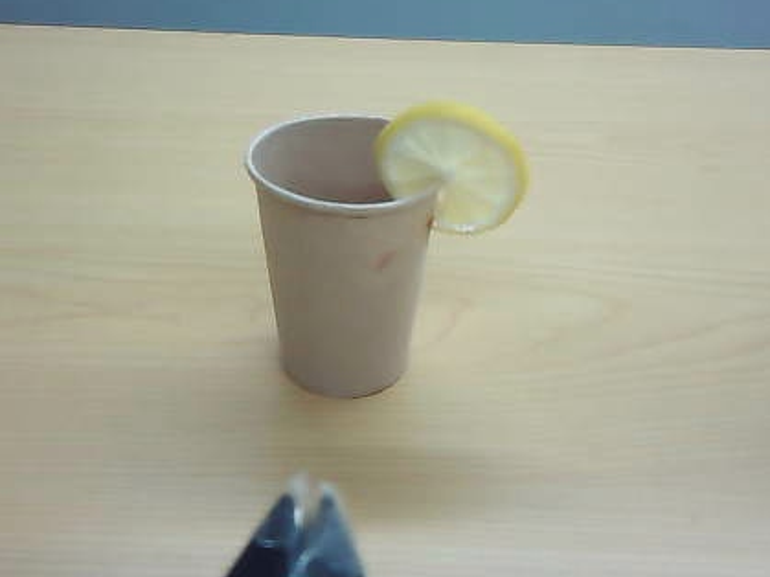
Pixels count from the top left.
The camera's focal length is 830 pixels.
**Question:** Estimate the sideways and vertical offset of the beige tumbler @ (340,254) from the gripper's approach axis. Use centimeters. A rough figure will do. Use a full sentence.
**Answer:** Aligning the claw with the beige tumbler @ (340,254) in the gripper's own frame takes 1 cm to the left and 8 cm down.

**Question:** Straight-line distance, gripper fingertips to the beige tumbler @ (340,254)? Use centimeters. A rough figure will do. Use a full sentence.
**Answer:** The Euclidean distance from the gripper fingertips to the beige tumbler @ (340,254) is 19 cm.

